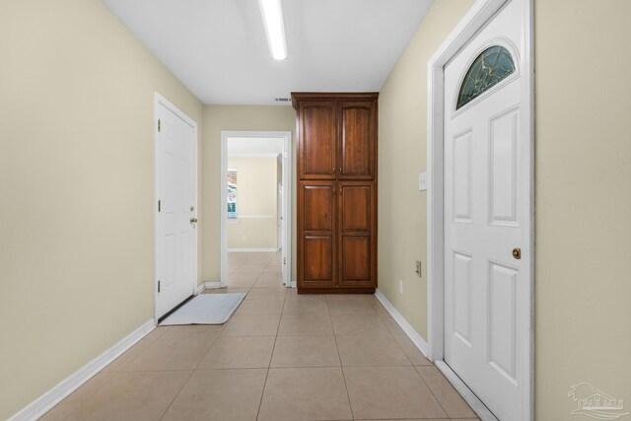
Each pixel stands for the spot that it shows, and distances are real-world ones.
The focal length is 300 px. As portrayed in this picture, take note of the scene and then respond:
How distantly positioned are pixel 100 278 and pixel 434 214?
235 centimetres

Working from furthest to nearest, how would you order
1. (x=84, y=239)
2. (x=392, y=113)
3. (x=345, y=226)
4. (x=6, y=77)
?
1. (x=345, y=226)
2. (x=392, y=113)
3. (x=84, y=239)
4. (x=6, y=77)

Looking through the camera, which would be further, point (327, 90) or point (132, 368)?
point (327, 90)

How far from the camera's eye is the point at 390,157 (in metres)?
3.19

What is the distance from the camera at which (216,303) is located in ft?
11.4

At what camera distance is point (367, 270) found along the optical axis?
12.4 ft

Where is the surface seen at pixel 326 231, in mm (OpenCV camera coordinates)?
(141, 258, 3785)

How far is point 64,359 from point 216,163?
2880mm

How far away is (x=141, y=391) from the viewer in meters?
1.79

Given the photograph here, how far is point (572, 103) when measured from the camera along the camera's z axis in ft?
3.43

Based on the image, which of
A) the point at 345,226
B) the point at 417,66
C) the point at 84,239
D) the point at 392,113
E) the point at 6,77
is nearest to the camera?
the point at 6,77

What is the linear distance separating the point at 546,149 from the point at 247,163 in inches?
289

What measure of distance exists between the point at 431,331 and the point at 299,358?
0.95 meters

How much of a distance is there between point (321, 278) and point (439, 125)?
2.34 meters

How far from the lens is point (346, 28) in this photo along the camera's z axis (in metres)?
2.43

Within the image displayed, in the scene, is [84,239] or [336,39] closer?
[84,239]

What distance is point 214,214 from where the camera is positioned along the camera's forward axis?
4195 millimetres

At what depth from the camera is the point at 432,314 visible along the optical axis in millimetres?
2129

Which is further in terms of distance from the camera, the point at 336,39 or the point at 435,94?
the point at 336,39

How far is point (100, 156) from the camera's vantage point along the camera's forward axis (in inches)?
82.6

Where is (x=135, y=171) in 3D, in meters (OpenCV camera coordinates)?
(-1.50, -0.33, 2.53)

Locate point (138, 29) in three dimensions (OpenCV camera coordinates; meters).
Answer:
(-1.42, -1.46, 2.45)

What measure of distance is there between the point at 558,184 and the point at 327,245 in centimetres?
283
